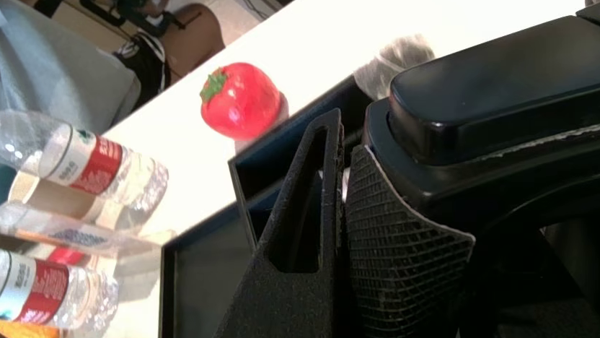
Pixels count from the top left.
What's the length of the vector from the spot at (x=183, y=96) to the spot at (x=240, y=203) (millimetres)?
~331 mm
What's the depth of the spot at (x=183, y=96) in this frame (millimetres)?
~625 mm
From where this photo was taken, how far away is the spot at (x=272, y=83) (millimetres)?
~472 mm
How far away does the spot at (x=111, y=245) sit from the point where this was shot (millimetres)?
~518 mm
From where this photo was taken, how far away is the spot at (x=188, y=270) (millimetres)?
~484 mm
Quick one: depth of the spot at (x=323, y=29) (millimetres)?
~477 mm
